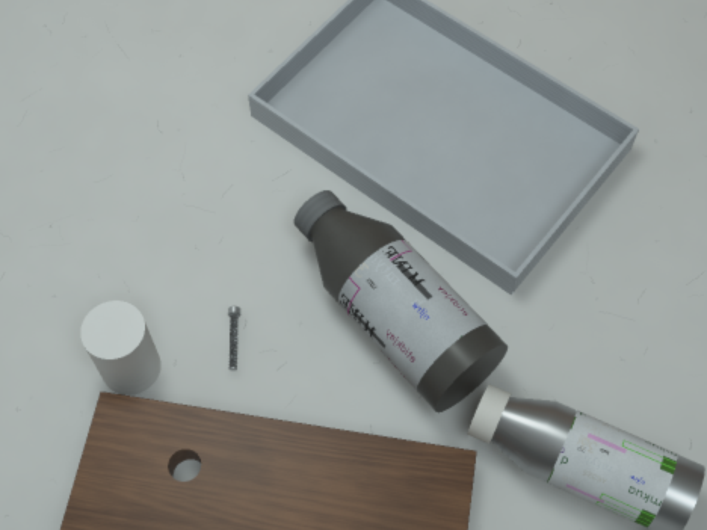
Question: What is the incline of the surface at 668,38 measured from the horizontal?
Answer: 0 deg.

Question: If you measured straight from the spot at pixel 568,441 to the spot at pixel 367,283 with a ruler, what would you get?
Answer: 13.6cm.

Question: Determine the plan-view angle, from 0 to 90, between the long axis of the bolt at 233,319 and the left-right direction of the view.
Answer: 88 deg.

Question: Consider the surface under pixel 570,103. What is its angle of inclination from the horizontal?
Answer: 88 deg.

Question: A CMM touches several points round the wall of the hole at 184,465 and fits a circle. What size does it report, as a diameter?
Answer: 1.8cm.

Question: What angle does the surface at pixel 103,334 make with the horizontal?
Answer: 0 deg.

